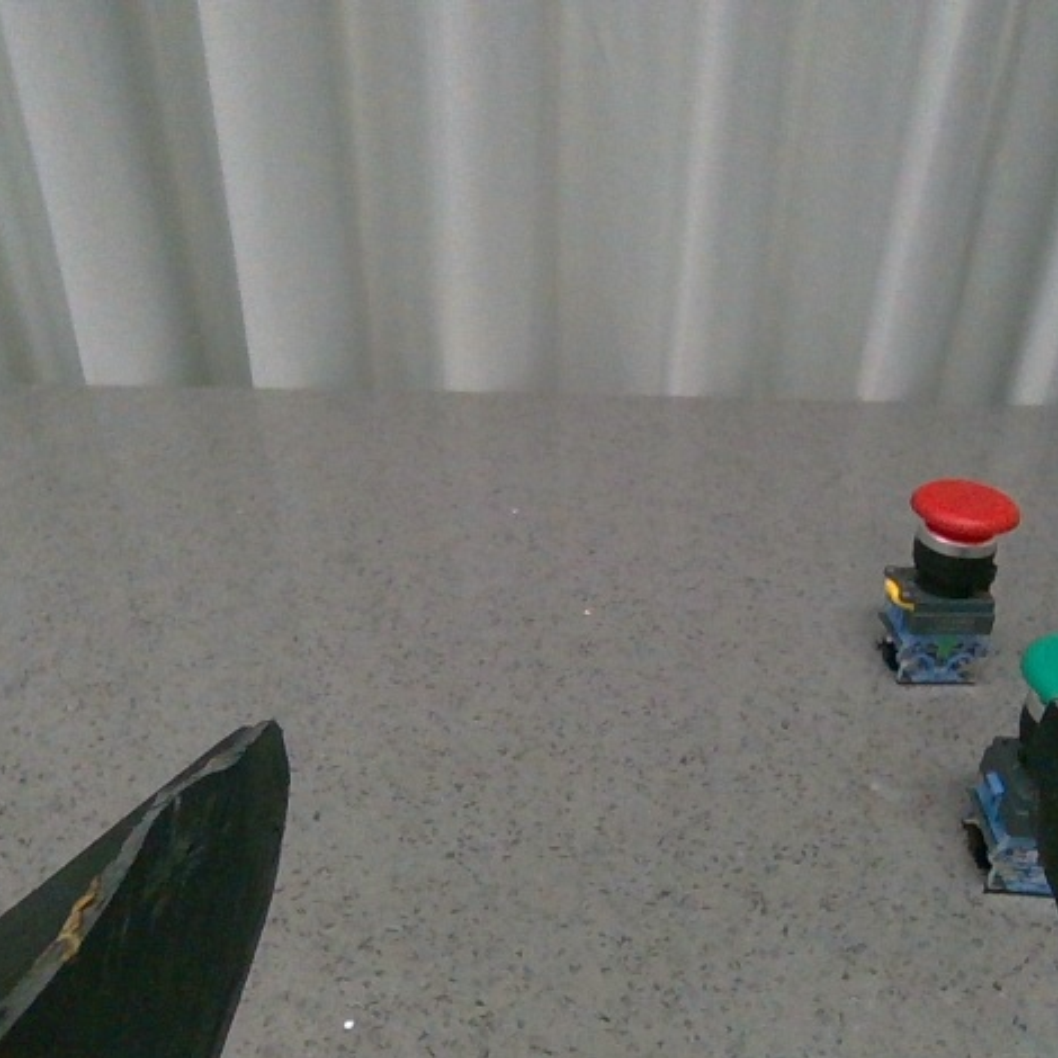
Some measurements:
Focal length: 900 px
Query: the red button at pixel (962, 512), width
[meters] Round it.
Result: 0.04 m
Query: Looking at this photo, what's the depth of the red button at pixel (962, 512), in meters? Round it.
Result: 0.33 m
